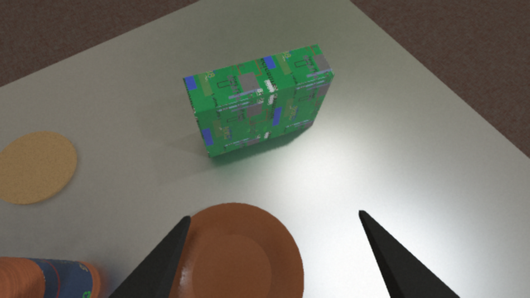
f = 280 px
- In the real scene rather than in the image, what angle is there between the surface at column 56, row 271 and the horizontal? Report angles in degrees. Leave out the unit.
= 90
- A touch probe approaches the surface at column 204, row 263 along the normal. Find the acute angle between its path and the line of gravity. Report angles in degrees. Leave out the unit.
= 0
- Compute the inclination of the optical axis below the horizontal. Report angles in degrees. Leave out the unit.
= 66
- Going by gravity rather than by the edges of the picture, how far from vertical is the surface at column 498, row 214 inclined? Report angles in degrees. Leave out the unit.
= 90
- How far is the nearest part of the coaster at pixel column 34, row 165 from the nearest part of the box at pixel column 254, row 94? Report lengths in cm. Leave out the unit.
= 14.4
